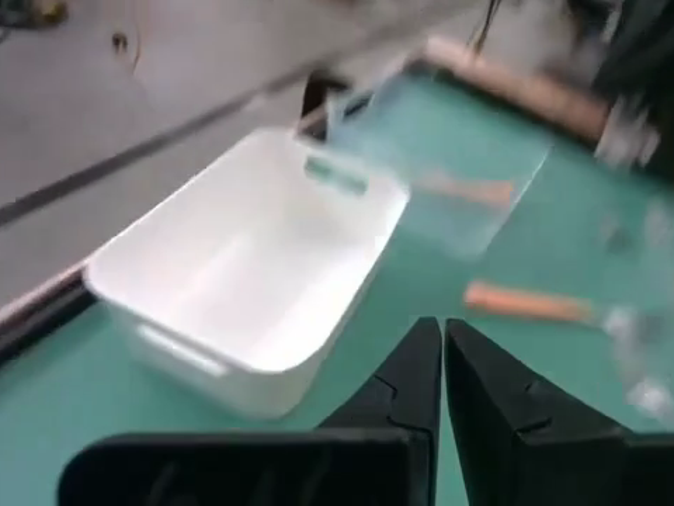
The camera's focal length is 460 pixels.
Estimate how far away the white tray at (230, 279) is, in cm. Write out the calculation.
Physical size ≈ 19.6 cm
Edges: (171, 373), (301, 141)
Size in the image = √((301 - 171)² + (373 - 141)²) = 266 px
Depth = focal length · physical size / size in the image = 460 · 19.6 / 266 = 33.9 cm
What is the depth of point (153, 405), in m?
0.272
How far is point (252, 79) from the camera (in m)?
2.168
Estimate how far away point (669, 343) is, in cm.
41.1
